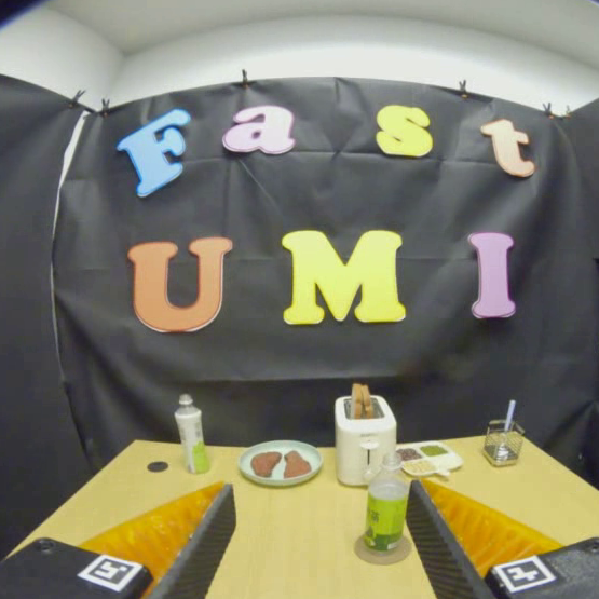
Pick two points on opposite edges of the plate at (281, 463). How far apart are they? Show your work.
Physical size ≈ 19.5 cm
Opposite edges: (237, 464), (322, 464)
Apparent size = 322 − 237 = 85 px
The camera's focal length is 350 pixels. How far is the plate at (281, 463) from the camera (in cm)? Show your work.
Distance from the camera = focal length × physical size / apparent size = 350 × 19.5 / 85 = 80.3 cm
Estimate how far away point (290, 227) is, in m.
0.889
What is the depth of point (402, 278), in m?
0.937
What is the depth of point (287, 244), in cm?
90.1
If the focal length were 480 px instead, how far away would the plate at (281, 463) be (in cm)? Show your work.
Distance from the camera = focal length × physical size / apparent size = 480 × 19.5 / 85 = 110.1 cm
